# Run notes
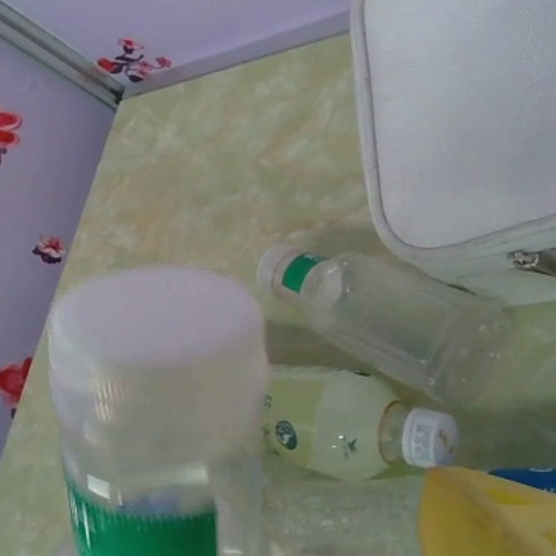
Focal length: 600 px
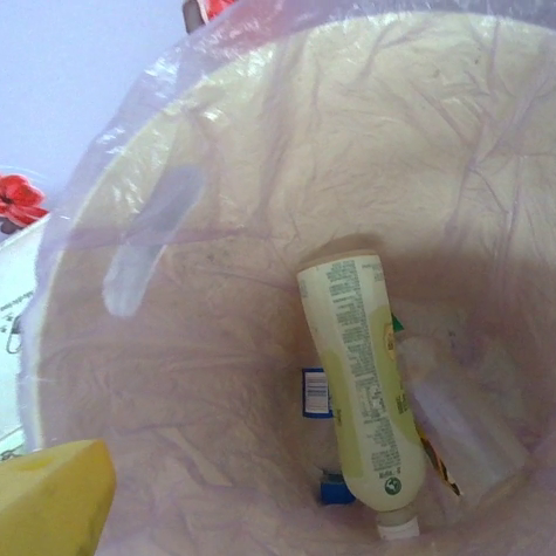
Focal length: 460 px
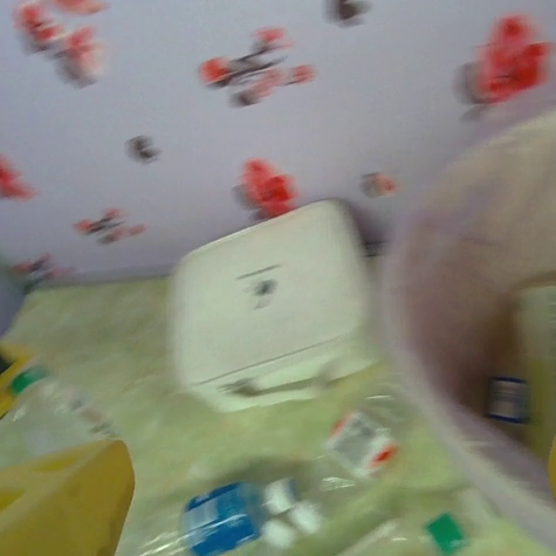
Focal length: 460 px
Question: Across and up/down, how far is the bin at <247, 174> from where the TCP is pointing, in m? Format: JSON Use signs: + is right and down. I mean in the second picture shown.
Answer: {"right_m": -0.051, "down_m": -0.016}

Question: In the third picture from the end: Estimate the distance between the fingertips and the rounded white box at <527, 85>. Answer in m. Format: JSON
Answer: {"estimate_m": 0.270}

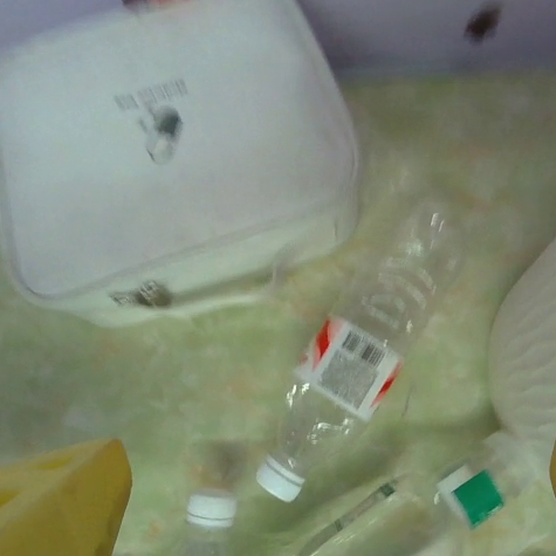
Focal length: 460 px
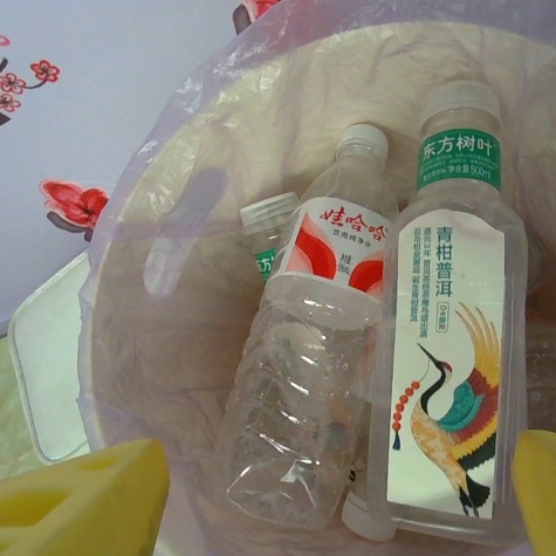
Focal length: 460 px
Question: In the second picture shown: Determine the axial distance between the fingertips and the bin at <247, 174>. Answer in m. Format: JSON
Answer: {"estimate_m": 0.202}

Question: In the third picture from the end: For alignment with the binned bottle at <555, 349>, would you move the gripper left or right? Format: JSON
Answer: {"estimate": "right"}

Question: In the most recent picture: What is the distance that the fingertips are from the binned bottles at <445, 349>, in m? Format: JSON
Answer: {"estimate_m": 0.095}

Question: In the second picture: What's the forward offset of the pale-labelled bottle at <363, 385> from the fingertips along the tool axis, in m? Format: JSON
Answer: {"estimate_m": 0.194}

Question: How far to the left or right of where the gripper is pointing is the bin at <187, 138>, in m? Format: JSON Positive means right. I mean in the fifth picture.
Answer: {"right_m": -0.079}

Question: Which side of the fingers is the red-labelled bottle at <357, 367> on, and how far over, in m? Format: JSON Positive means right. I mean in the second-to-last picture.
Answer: {"right_m": 0.016}

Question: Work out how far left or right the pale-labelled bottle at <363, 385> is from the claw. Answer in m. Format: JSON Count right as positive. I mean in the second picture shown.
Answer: {"right_m": 0.021}

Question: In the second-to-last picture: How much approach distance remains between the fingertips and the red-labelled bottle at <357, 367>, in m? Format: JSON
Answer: {"estimate_m": 0.180}

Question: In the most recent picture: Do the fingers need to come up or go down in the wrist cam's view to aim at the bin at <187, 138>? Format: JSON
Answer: {"estimate": "up"}

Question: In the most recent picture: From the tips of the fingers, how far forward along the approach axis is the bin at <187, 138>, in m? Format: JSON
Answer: {"estimate_m": 0.183}

